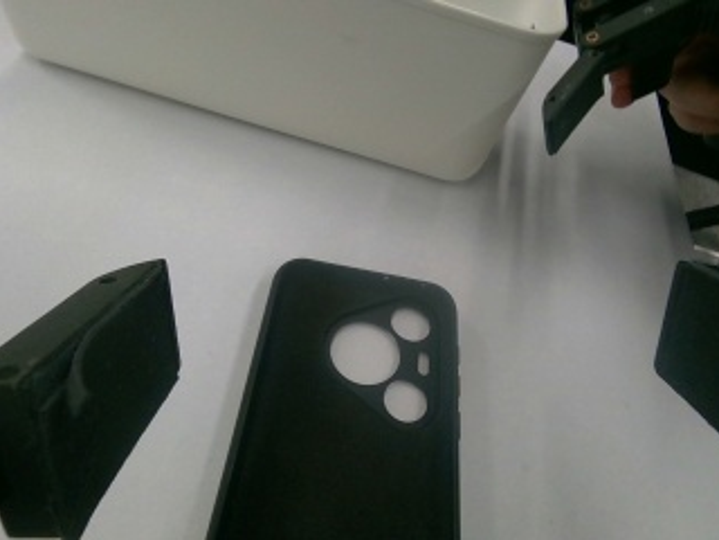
1. what is distance of the surface at x=524, y=77 to the camera
Measure in m. Round it.
About 0.22 m
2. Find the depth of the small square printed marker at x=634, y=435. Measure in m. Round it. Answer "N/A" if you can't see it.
N/A
3. does the surface at x=360, y=518 sit further than 0.07 m away from the lens
Yes
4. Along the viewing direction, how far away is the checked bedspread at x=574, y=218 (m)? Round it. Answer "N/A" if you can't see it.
N/A
